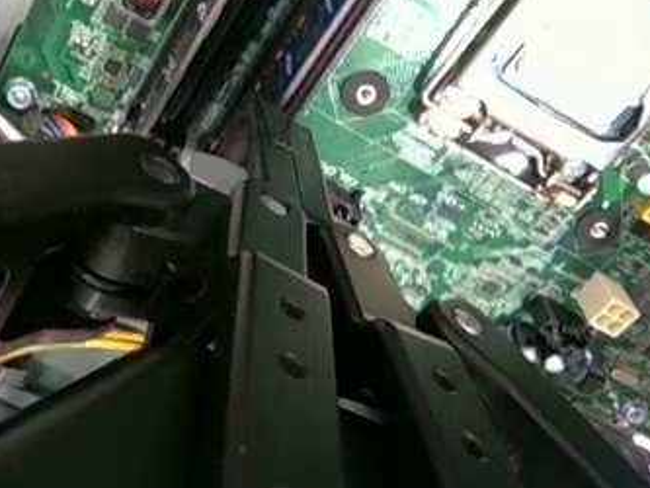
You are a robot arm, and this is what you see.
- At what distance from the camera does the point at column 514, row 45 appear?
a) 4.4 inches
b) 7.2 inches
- b) 7.2 inches
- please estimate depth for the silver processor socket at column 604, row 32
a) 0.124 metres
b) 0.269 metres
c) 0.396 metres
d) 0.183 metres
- d) 0.183 metres
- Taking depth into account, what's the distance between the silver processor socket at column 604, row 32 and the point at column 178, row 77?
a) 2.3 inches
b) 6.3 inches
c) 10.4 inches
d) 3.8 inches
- d) 3.8 inches
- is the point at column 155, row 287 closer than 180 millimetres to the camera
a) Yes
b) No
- a) Yes
